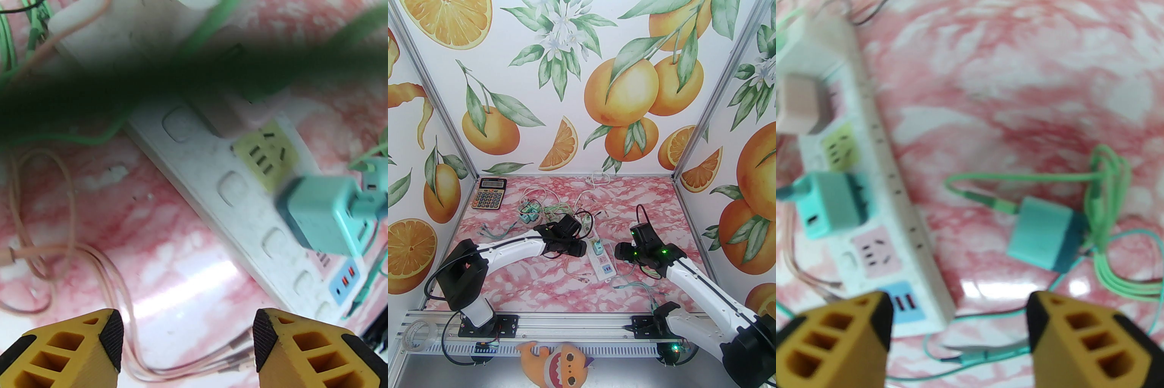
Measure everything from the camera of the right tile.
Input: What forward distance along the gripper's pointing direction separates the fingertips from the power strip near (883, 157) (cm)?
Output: 11.2 centimetres
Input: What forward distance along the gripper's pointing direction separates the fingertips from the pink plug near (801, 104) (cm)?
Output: 10.4 centimetres
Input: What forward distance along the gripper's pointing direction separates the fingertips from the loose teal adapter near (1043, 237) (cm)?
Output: 5.8 centimetres
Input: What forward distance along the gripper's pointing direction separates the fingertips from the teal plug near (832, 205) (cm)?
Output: 6.3 centimetres
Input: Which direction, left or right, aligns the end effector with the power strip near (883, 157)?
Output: left
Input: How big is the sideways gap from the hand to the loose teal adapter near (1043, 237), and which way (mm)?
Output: 49 millimetres right
